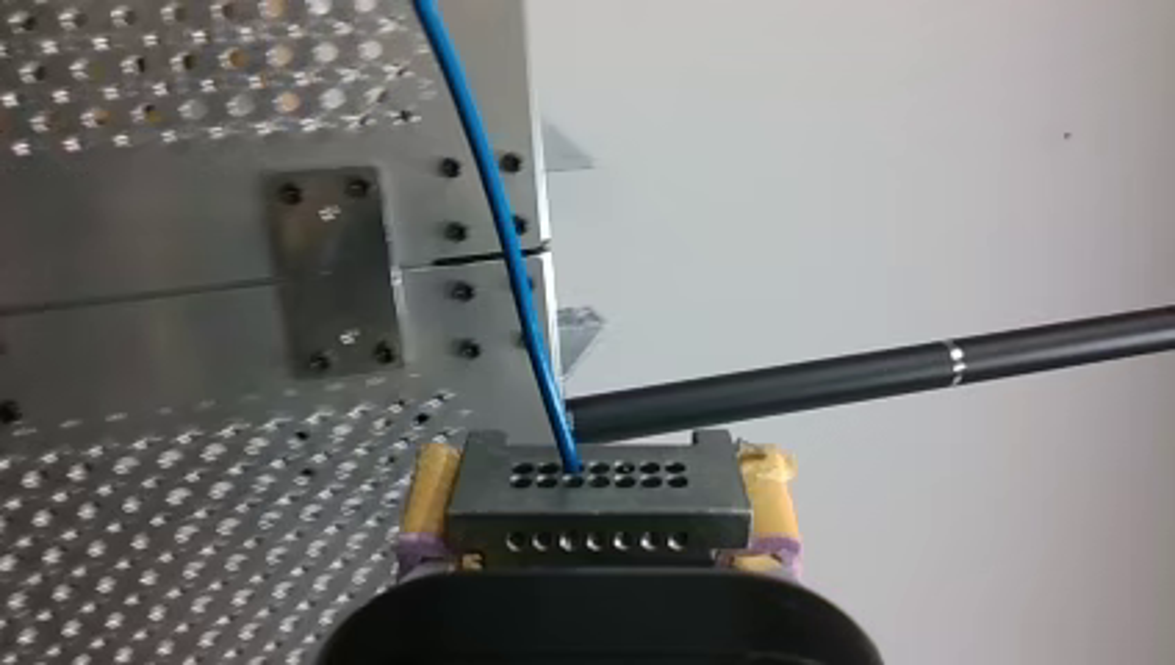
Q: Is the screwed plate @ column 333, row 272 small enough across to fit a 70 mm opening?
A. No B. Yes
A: B
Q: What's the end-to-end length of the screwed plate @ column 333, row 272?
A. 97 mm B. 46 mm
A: A
